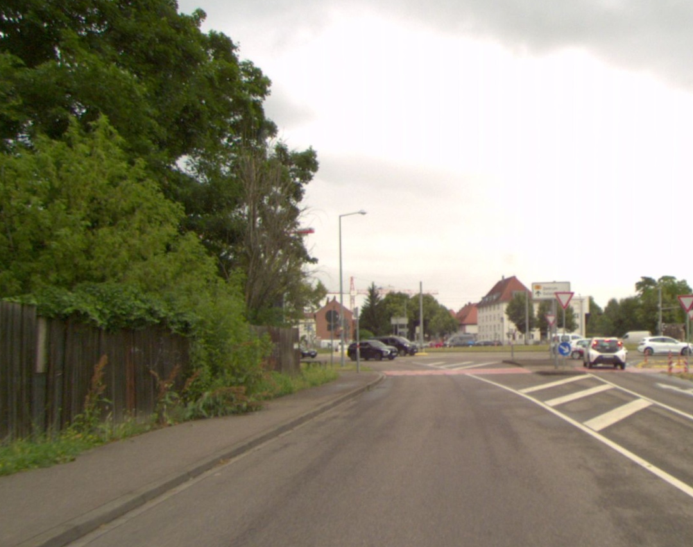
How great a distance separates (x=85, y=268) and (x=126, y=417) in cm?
387

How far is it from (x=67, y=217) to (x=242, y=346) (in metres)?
4.84

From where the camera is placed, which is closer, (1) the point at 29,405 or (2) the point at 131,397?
(1) the point at 29,405

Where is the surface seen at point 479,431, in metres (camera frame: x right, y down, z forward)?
(2.38, 2.79, 9.83)

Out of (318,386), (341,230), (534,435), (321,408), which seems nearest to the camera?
(534,435)

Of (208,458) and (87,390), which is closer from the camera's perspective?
(208,458)

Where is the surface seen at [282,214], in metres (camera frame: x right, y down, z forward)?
(-1.90, -1.89, 21.28)

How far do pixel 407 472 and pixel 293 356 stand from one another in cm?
1402

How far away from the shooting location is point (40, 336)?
8.86 metres

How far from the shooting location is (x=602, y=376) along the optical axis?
66.1ft

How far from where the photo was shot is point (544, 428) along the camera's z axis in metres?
9.68

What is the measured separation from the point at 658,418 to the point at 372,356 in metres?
37.5

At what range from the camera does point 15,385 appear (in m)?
8.36

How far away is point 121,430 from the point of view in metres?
10.5

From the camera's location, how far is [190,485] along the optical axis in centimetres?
705

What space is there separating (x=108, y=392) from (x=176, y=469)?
3.09 metres

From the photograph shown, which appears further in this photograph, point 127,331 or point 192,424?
point 192,424

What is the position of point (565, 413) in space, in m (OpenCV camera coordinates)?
(4.64, 2.92, 11.40)

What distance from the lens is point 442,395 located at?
17.1 meters

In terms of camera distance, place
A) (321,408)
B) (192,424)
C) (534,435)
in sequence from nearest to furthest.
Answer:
(534,435) → (192,424) → (321,408)

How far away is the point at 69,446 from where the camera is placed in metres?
8.04

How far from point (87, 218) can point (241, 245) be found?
7036 millimetres

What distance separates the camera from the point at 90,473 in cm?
789
